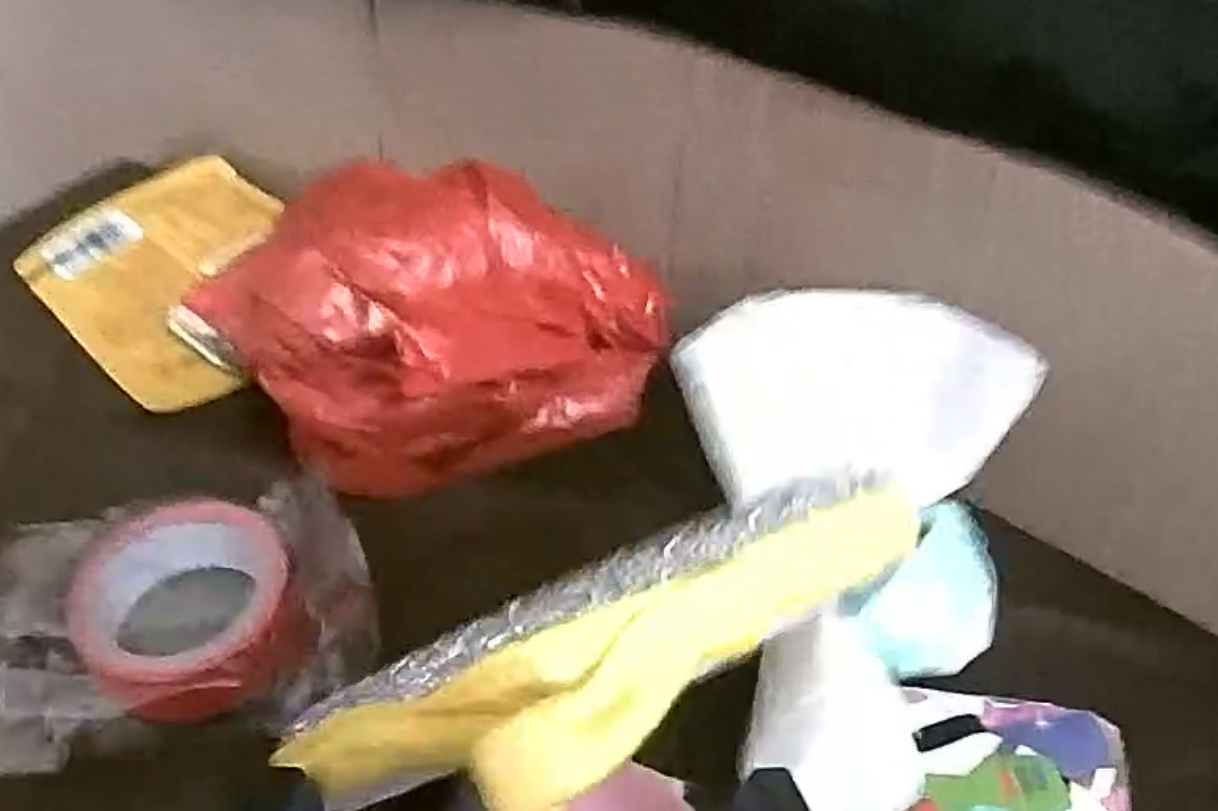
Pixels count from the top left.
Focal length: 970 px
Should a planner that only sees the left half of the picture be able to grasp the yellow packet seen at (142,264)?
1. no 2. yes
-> 2
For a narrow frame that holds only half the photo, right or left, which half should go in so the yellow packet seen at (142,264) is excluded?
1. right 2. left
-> 1
